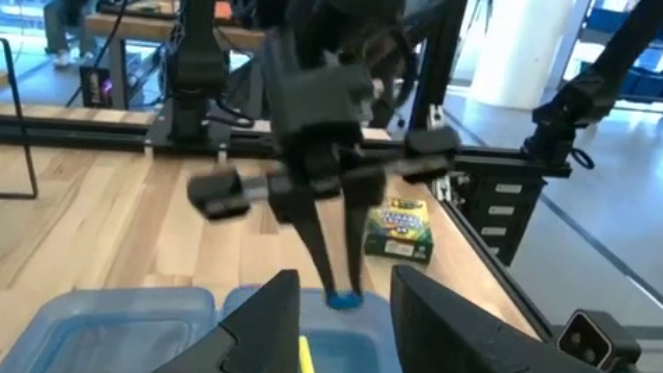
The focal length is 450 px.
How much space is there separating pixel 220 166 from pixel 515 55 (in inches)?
170.38

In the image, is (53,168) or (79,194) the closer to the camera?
(79,194)

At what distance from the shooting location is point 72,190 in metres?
0.542

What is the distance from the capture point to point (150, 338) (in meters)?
0.348

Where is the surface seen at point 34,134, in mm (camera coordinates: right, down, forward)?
(-438, -77, 641)

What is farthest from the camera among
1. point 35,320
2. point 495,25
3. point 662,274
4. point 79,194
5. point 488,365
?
point 495,25

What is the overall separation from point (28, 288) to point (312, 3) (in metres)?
0.342

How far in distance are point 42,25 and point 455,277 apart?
4.055m

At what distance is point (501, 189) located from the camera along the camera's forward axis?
0.802 m

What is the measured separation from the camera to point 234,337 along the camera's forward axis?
68 mm

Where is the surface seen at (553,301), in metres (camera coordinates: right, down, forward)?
(0.952, 0.496, 1.987)

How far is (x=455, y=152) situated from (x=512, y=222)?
0.583 metres

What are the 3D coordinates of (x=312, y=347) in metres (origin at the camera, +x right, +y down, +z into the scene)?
(-0.016, 0.135, 0.372)

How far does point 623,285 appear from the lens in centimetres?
219.1

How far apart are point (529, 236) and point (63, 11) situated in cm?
357.3

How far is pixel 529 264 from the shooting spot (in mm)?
2240

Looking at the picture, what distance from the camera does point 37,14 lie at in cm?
344.7

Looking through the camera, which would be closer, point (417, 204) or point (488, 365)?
point (488, 365)

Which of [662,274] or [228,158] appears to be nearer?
[228,158]

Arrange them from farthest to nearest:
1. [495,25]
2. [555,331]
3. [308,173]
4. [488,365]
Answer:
[495,25], [555,331], [308,173], [488,365]

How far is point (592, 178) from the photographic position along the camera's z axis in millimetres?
3456

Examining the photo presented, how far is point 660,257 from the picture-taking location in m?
2.490

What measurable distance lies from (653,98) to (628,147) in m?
1.047
